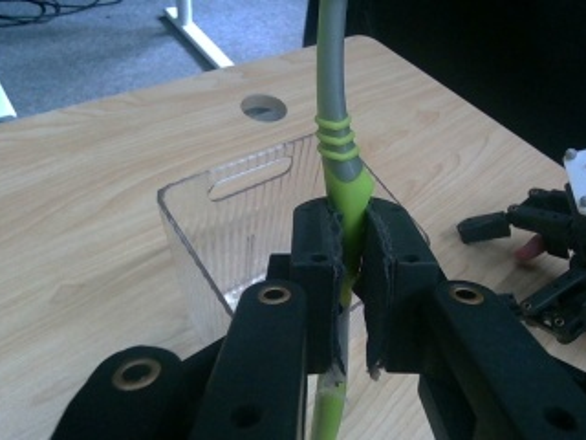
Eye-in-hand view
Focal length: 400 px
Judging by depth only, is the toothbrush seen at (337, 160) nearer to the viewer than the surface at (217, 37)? Yes
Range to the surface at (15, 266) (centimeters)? Roughly 27.7 centimeters
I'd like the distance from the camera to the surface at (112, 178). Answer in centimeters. Roughly 33.9 centimeters
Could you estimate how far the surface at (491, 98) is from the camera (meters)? Roughly 1.154 meters
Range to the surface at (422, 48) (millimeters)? Roughly 1291 millimeters
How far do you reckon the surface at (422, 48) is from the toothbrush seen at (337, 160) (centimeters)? Roughly 138.0 centimeters
